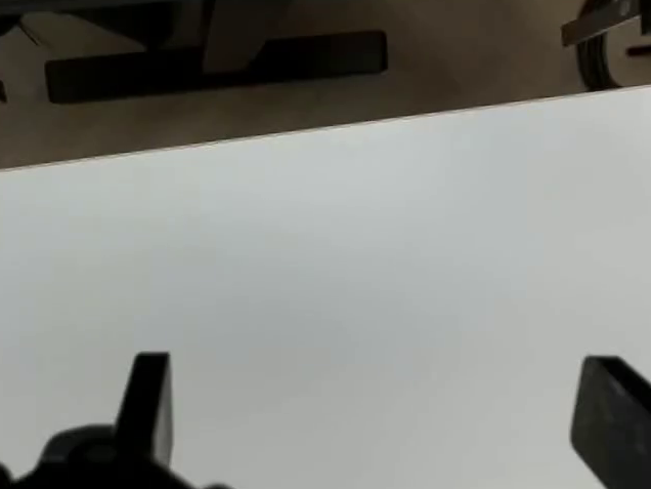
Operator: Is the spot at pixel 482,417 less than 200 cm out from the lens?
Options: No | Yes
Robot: Yes
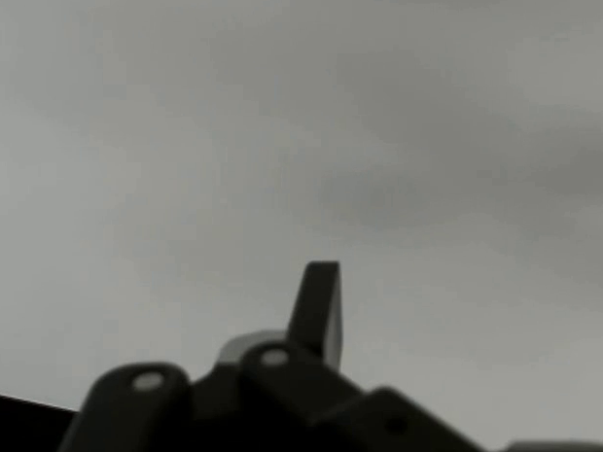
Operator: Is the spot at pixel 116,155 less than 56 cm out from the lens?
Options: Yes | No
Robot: Yes
